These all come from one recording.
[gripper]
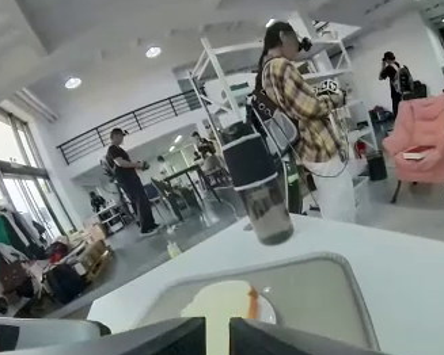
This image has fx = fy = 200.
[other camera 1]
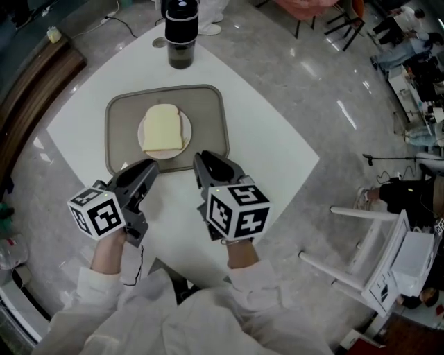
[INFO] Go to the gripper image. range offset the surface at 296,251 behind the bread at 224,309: 4.8 inches
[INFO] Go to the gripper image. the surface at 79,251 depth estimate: 90.0 inches
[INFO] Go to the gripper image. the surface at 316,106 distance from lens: 38.2 inches
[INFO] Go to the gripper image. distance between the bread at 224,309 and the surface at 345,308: 5.9 inches
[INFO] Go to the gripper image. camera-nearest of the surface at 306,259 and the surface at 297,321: The surface at 297,321
